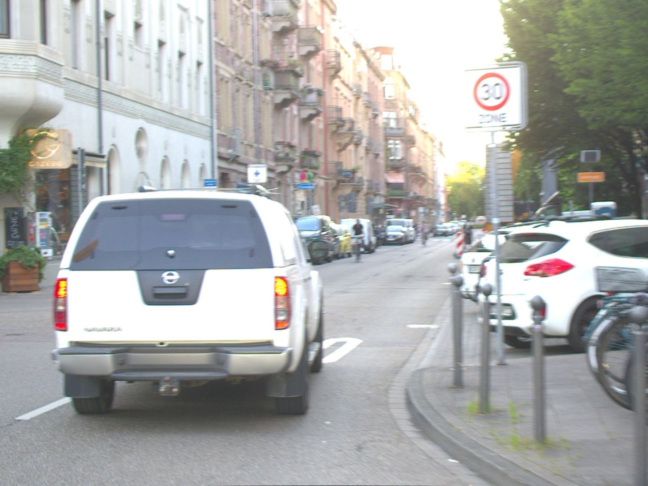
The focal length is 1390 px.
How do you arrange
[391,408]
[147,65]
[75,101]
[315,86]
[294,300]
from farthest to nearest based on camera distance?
1. [315,86]
2. [147,65]
3. [75,101]
4. [391,408]
5. [294,300]

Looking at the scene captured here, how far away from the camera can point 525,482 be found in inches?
302

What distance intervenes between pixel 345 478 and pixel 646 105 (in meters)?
28.5

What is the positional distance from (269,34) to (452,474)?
55326mm

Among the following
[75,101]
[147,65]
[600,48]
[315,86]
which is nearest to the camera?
[75,101]

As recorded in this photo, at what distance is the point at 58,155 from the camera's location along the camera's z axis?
101ft

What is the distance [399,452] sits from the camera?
9.33m

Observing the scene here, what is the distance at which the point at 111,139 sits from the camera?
1477 inches

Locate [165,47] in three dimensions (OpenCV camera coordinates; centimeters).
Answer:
(-501, -610, 4372)

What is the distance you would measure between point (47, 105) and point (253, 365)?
2179cm

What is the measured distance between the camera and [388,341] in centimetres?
1877

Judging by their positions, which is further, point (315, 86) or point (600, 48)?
point (315, 86)

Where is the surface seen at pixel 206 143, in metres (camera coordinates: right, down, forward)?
(-4.20, -3.53, 49.62)

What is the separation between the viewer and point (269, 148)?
6264 cm

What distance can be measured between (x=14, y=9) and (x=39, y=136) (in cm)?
279

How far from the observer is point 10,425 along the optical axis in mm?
10611

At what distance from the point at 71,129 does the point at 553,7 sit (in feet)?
59.8

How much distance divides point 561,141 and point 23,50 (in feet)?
87.1

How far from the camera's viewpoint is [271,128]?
207 feet

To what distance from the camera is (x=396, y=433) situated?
1026 cm

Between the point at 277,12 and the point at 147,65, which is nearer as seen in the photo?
the point at 147,65

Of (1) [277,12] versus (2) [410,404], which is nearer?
(2) [410,404]

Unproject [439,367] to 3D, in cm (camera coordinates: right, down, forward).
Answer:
(123, 132, 1483)
